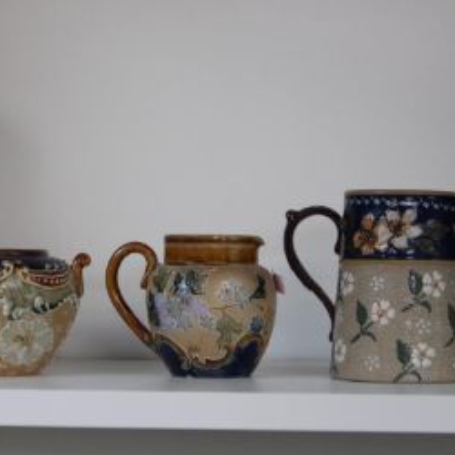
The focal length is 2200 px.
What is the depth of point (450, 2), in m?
1.61
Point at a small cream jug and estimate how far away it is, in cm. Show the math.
Location: (395, 286)
Opposite edges: (379, 192), (414, 381)
Size in the image = √((414 - 379)² + (381 - 192)²) = 192 px
True size ≈ 12.5 cm
Distance from the camera = focal length · true size / size in the image = 2200 · 12.5 / 192 = 143.2 cm
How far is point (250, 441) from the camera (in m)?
1.62
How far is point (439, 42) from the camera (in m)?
1.61
